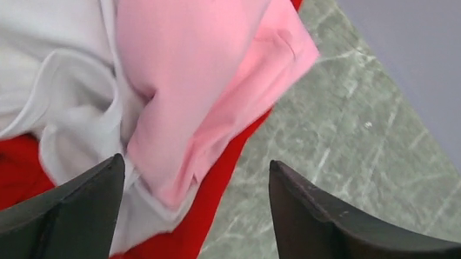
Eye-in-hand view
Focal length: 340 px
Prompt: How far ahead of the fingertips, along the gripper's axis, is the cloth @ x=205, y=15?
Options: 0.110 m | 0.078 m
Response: 0.110 m

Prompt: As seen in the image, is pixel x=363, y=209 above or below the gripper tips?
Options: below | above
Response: below

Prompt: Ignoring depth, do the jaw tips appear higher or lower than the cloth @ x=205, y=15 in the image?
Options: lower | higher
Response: lower

